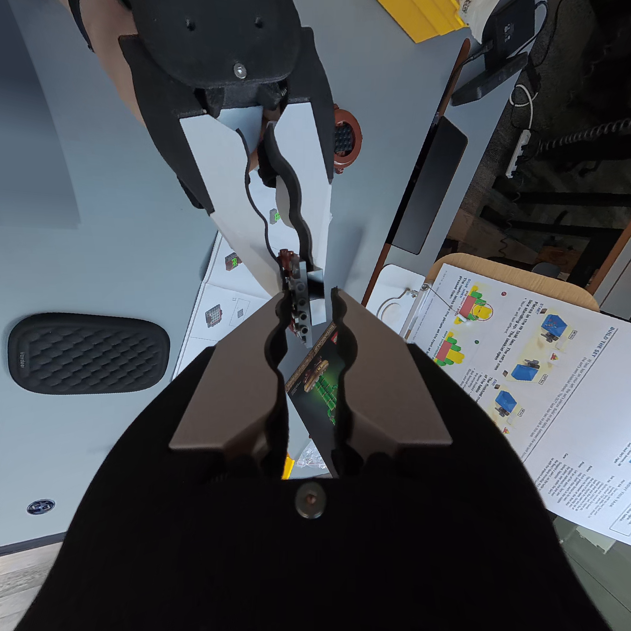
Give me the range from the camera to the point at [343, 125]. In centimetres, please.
It's 41.8 cm away.
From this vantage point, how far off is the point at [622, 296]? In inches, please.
54.7 in, roughly.
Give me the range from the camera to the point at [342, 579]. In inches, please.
1.6 in from the camera.
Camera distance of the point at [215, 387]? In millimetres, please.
It's 78 mm away.
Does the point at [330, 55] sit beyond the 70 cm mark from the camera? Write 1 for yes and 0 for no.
0
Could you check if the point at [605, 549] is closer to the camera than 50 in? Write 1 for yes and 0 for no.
0
